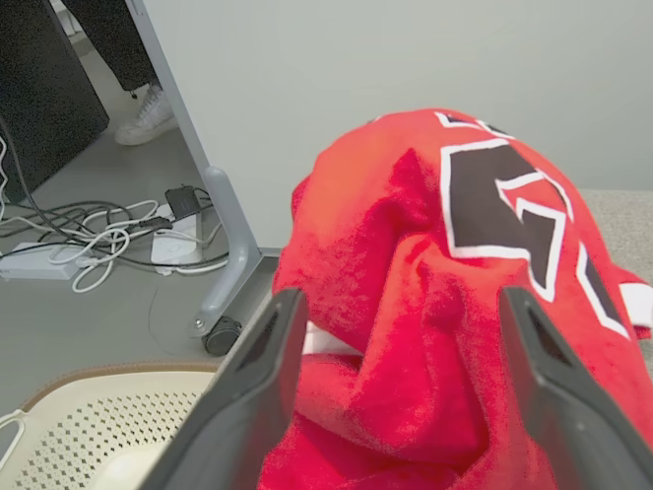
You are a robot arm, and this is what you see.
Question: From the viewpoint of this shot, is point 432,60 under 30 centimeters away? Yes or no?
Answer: No.

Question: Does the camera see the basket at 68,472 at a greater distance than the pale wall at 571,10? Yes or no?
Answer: Yes.

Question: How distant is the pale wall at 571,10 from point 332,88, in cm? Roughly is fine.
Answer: About 31 centimeters.

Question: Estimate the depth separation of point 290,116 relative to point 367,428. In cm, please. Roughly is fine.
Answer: About 57 centimeters.

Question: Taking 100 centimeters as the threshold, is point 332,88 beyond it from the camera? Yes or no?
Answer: No.

